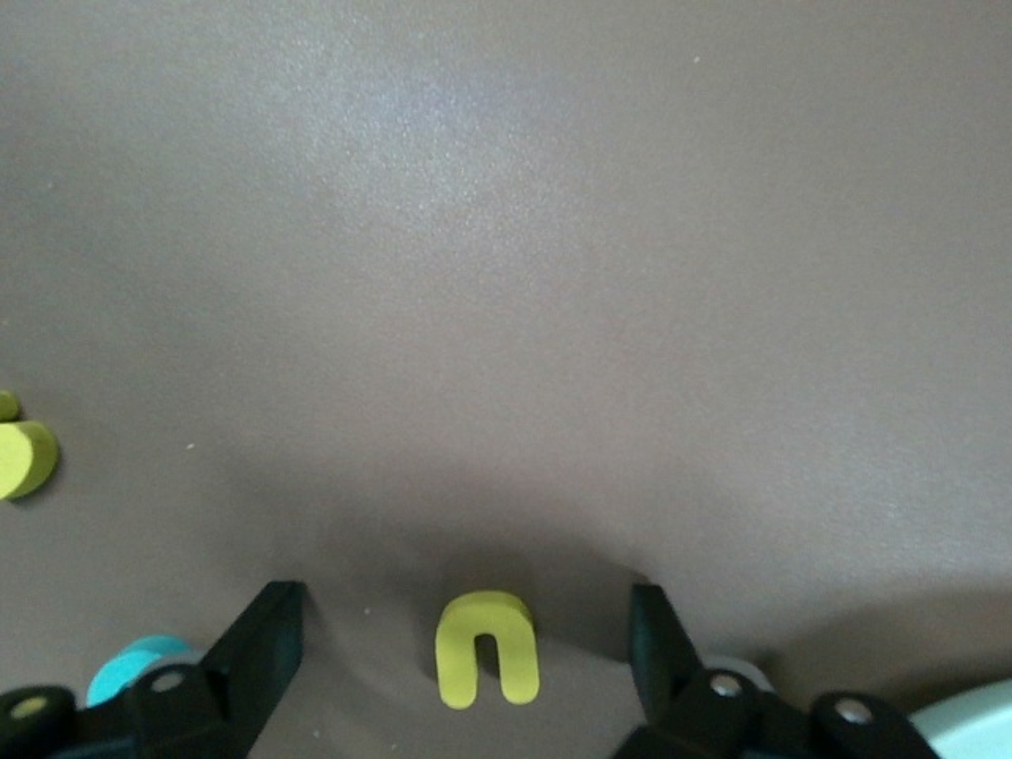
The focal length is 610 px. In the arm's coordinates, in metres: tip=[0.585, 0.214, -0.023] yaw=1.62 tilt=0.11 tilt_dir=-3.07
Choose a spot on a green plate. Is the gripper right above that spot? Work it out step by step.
Green plate: pixel (966, 726)
Where the gripper would land: (469, 604)
Gap right in the picture ≈ 0.101 m
Gap up in the picture ≈ -0.009 m
Picture right, in the arm's axes = (cos(yaw), sin(yaw)) = (cos(1.62), sin(1.62)) = (-0.049, 0.999)
Picture up, in the arm's axes = (-sin(yaw), cos(yaw)) = (-0.999, -0.049)
Move = gap right · picture right + gap up · picture up = 0.101 · (-0.049, 0.999) + (-0.009) · (-0.999, -0.049) = (0.004, 0.101) m
Target = tip + move = (0.585, 0.214) + (0.004, 0.101) = (0.589, 0.315) m
Length of the move = √(0.004² + 0.101²) = 0.101 m
Lined up (within 0.02 m)? 0.101 ≥ 0.02, so no
